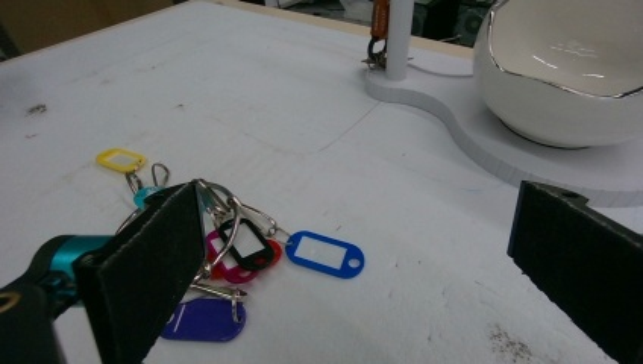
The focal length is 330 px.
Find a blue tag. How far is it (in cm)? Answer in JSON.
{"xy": [320, 254], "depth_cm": 19.6}
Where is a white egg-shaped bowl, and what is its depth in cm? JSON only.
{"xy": [558, 49], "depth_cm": 25.5}
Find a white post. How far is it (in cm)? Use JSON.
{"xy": [401, 20], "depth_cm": 28.3}
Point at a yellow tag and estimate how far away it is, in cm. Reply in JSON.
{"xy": [123, 161], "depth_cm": 26.8}
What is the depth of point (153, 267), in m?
0.067
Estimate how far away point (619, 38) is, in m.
0.232
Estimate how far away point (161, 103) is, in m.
0.338
